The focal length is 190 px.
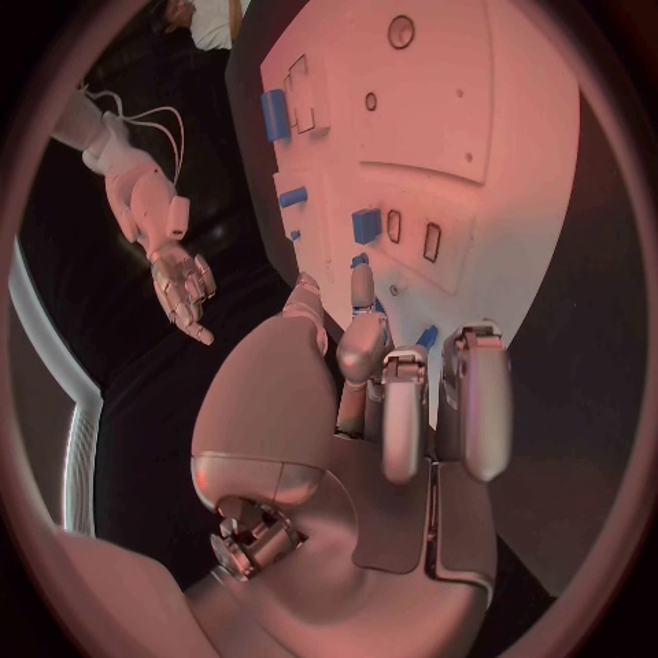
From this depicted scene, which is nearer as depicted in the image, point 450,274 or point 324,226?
point 450,274

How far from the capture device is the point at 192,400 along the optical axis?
644 mm

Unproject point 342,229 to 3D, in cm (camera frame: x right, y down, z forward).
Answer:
(1.2, -10.0, 22.0)

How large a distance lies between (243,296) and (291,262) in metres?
0.74

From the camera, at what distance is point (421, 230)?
12.5 cm

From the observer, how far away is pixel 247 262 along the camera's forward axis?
109.1 cm

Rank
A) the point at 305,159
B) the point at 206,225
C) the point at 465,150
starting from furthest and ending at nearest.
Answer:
the point at 206,225, the point at 305,159, the point at 465,150

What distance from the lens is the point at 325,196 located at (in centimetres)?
21.6

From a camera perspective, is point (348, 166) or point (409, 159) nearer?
point (409, 159)

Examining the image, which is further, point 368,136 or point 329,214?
point 329,214

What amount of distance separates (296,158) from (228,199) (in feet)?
3.02

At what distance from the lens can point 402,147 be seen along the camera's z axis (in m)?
0.10

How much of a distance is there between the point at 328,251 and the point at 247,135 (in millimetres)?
397

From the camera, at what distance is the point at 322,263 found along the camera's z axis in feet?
0.98

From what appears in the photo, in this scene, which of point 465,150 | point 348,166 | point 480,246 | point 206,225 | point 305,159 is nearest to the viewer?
point 465,150

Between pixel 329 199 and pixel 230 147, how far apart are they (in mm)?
974

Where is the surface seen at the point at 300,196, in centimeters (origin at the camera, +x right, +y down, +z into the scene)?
(-4.2, -14.3, 22.6)

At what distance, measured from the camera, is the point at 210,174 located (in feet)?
2.44

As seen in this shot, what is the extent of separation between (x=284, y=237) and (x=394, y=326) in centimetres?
32.5

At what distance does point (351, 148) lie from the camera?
0.15m

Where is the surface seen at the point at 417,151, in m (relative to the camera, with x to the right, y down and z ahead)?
(0.058, -0.097, 0.097)

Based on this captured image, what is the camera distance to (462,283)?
0.12 meters

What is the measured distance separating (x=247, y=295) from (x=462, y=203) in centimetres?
111.5
